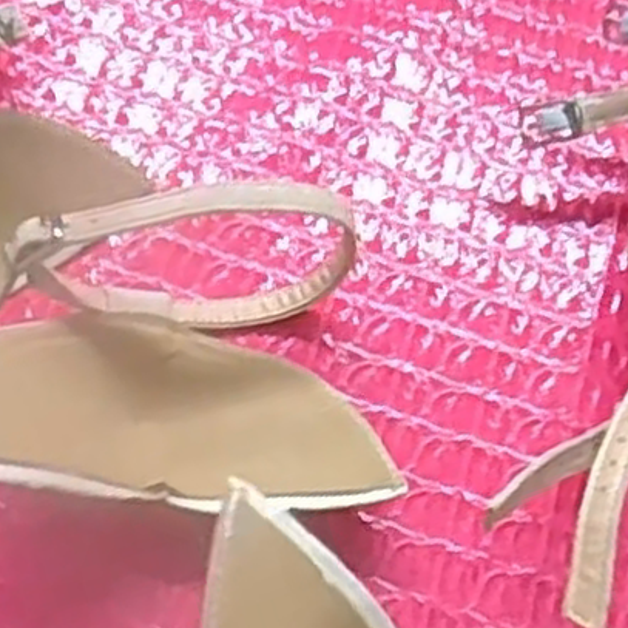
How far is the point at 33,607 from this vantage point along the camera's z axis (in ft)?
1.003

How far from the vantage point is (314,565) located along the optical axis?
10.81 inches

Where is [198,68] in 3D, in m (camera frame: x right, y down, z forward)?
(-0.041, -0.086, 0.391)

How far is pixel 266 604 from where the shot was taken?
0.871 ft

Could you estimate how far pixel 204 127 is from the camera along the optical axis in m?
0.379

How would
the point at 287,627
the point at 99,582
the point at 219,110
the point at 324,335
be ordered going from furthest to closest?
the point at 219,110 > the point at 324,335 > the point at 99,582 > the point at 287,627

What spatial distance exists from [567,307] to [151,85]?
6.27 inches

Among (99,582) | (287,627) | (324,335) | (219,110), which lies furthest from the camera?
(219,110)

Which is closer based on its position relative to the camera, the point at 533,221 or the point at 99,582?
the point at 99,582

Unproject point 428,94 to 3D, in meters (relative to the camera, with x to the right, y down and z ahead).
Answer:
(0.040, -0.077, 0.392)

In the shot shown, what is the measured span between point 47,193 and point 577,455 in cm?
18.1

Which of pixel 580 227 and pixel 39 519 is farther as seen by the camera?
pixel 580 227

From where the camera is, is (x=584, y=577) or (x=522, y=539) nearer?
(x=584, y=577)

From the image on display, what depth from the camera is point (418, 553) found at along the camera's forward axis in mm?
320

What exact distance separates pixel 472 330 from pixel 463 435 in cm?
3.6

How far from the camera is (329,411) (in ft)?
1.055

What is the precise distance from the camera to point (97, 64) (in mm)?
388

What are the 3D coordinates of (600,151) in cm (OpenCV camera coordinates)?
(9.8, -5.6, 38.7)

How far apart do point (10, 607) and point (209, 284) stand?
0.113 meters

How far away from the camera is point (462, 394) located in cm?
34.3

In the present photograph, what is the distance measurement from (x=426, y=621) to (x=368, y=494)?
1.59 inches

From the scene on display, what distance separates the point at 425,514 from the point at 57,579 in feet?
0.346

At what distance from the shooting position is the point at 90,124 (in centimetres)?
37.4
